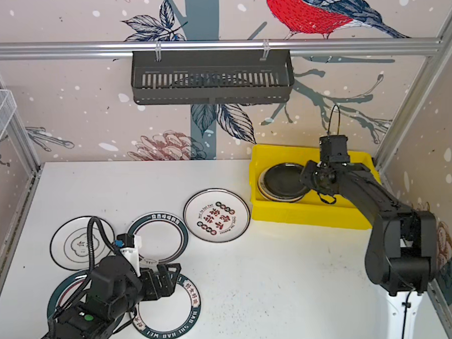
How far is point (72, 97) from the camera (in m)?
1.111
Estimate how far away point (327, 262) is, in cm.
100.5
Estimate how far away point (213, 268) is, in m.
0.989
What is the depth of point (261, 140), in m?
1.252
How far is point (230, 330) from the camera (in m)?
0.875
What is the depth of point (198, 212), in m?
1.107
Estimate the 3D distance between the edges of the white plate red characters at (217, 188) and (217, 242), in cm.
17.8
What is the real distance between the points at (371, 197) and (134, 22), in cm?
71.4
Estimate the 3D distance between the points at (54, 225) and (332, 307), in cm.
80.7
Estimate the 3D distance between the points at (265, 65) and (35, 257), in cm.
81.8
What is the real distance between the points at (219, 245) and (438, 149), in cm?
65.3
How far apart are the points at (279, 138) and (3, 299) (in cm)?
95.8
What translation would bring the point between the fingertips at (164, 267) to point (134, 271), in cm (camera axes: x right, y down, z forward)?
-5.9, -0.6, -7.2
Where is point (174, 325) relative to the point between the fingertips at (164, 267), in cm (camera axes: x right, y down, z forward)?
2.2, 14.5, 2.9
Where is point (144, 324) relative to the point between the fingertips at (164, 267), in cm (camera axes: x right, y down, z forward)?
-5.0, 14.3, 2.7
